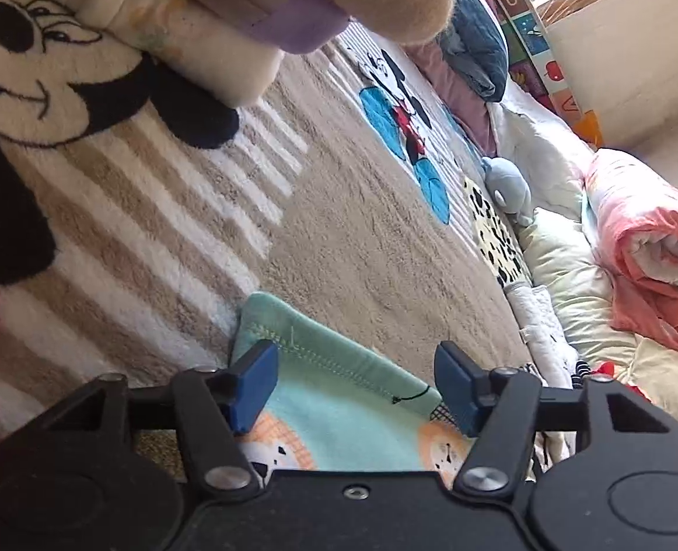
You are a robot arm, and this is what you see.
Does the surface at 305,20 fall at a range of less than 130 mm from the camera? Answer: No
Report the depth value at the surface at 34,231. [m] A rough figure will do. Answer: The camera is 0.10 m from the surface at 34,231.
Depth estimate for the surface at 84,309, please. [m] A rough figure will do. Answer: That's 0.11 m.
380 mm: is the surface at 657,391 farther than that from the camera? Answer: Yes
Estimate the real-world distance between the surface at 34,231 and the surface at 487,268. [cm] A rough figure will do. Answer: I get 52 cm.
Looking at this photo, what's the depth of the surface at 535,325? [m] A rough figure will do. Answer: Roughly 0.56 m.
